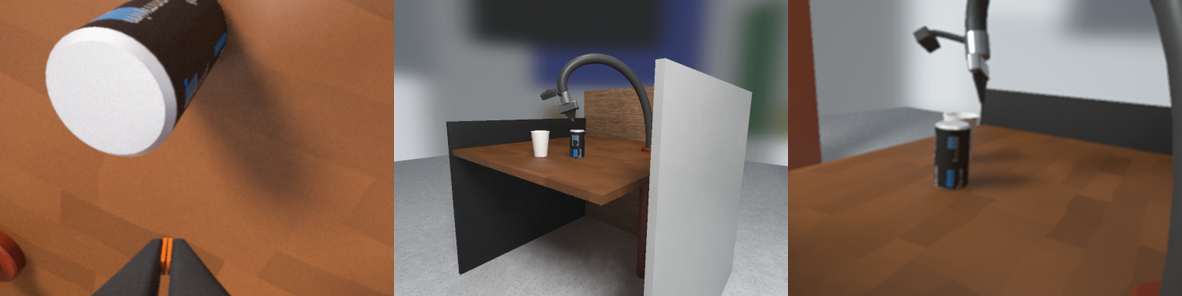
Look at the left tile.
The surface at (294, 40) and the can near (137, 67): which of them is farther from the lens? Answer: the surface at (294, 40)
The surface at (254, 147) and the surface at (132, 255): which of them is farther from the lens? Answer: the surface at (132, 255)
The surface at (11, 101) and the surface at (386, 133): which of them is farther from the lens? Answer: the surface at (11, 101)
The surface at (175, 88) and the surface at (55, 15): which of them is farther from the lens? Answer: the surface at (55, 15)
If I drew a straight line from the surface at (55, 15) to the can near (137, 67), how long would it be? Answer: about 17.4 cm
Tell me the distance between the surface at (254, 147) and the surface at (175, 88). Answer: about 15.7 cm
What's the distance between the surface at (294, 40) and the surface at (386, 133)? Answer: about 9.6 cm
